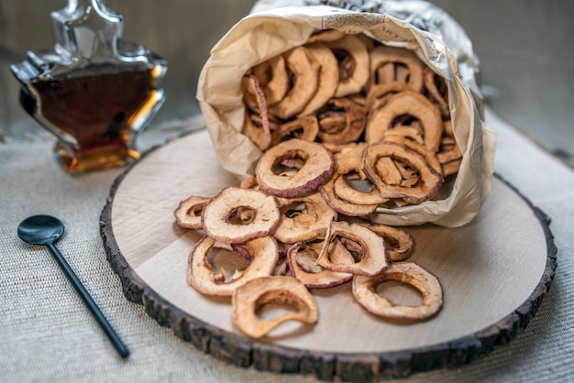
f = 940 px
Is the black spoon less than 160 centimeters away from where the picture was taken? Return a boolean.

true

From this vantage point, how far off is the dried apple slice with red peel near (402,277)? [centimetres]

64.6 centimeters

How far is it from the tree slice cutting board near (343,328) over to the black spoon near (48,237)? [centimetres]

25.1 centimeters

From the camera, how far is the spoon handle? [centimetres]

63.8 centimeters

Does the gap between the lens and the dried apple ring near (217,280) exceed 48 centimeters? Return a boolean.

true

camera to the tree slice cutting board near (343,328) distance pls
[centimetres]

60.2 centimeters

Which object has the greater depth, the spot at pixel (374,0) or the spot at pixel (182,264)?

the spot at pixel (374,0)

